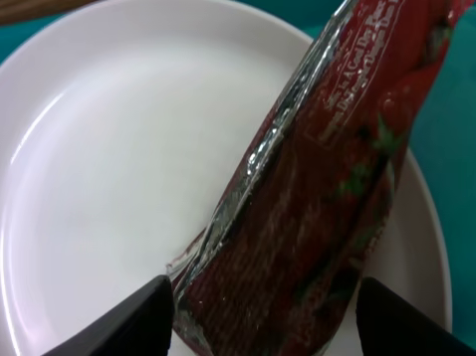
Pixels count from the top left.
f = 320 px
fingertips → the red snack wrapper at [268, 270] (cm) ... 1.7
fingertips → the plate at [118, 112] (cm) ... 8.9
